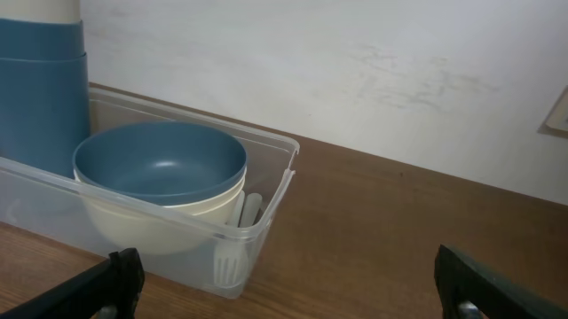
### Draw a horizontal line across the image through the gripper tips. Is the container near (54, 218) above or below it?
Above

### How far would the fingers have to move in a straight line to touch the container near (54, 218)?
Approximately 27.4 cm

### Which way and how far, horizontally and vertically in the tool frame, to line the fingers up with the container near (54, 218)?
Left 21.3 cm / down 9.1 cm

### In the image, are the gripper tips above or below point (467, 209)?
Below

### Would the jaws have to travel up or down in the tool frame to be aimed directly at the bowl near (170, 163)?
Down

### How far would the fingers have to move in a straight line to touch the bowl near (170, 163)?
Approximately 31.6 cm

